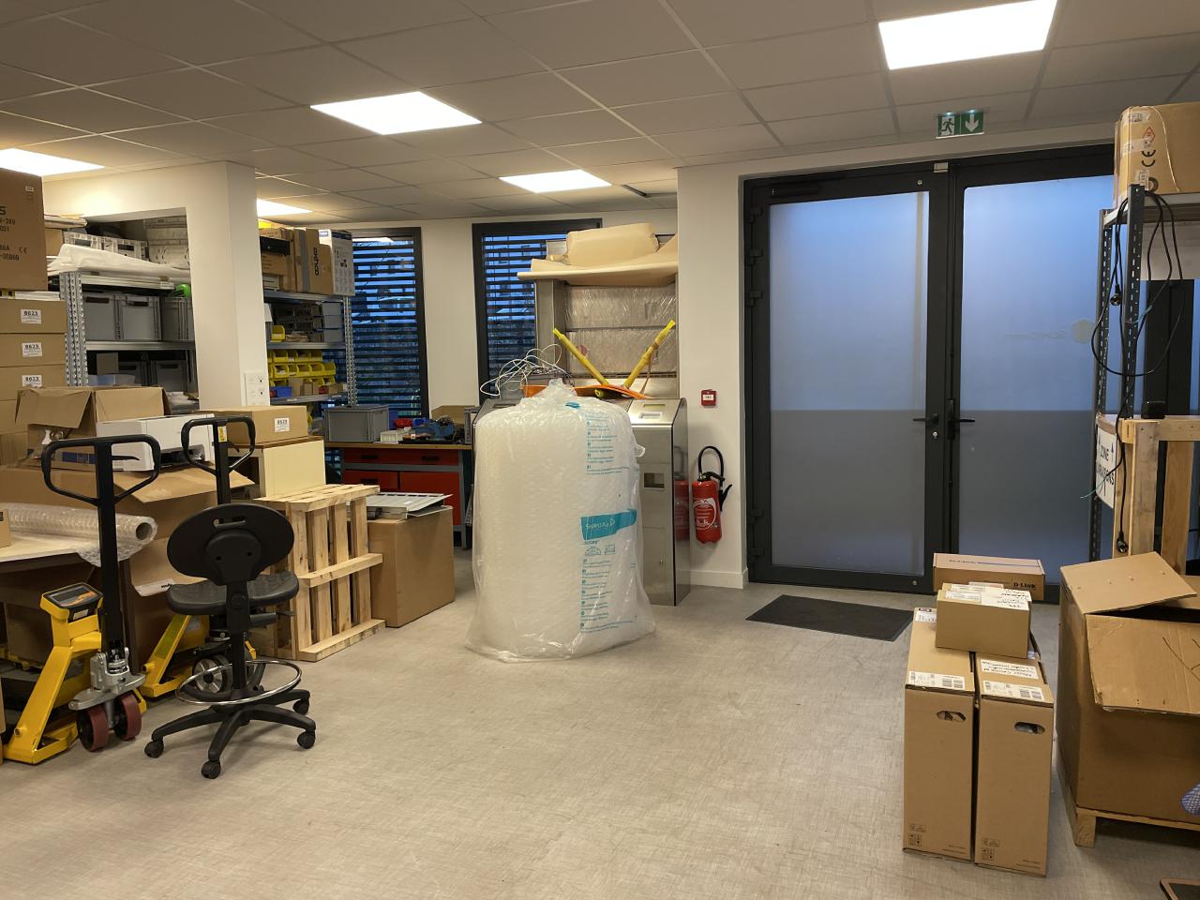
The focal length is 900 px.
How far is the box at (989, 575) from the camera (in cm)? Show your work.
Endpoints: (932, 573), (1045, 581)
True span ≈ 40.4 cm
Span in the image = √((1045 − 932)² + (581 − 573)²) = 113 px
Depth = focal length × true span ÷ span in the image = 900 × 40.4 ÷ 113 = 321.8 cm
